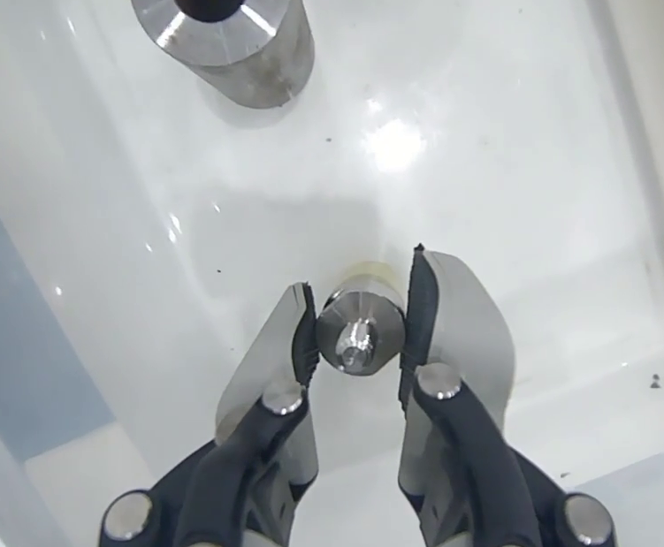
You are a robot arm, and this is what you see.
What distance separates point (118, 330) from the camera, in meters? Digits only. 0.172
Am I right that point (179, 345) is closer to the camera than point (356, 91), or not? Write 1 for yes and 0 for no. 0
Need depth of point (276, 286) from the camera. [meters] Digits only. 0.164
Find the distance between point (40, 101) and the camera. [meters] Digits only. 0.157
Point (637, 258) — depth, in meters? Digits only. 0.150
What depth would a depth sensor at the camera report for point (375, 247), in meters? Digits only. 0.158
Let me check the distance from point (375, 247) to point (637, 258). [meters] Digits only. 0.103
